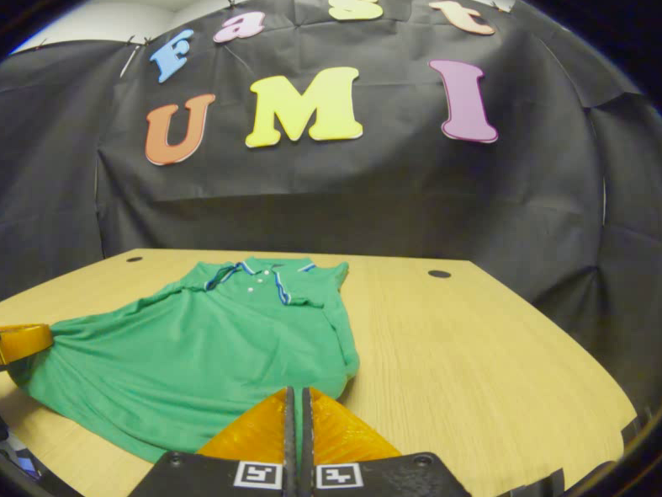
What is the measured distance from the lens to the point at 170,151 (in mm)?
777

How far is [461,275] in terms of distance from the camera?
0.594 m

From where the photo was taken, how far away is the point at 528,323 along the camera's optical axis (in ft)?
1.141

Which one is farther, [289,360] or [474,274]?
[474,274]

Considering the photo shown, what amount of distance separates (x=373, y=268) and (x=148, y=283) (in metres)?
0.524

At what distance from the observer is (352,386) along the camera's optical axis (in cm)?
23.9

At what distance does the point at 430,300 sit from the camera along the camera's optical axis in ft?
1.488

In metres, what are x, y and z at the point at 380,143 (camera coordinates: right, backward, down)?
(0.137, -0.664, -0.319)

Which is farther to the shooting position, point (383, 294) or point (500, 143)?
point (500, 143)

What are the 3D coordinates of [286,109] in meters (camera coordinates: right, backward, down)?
(-0.120, -0.709, -0.480)

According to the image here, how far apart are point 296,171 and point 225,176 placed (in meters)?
0.229

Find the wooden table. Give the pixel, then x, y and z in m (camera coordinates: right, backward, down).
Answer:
(478, 352), at (0.196, -0.288, 0.145)

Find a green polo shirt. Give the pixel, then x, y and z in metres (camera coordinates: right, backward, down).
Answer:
(200,344), at (-0.163, -0.289, 0.134)

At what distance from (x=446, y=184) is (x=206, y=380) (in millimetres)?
711

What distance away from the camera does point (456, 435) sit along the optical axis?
0.161 meters

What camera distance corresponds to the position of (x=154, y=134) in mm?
776

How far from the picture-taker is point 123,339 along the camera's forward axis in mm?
265

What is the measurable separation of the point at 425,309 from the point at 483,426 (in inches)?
10.25

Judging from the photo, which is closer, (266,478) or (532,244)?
(266,478)
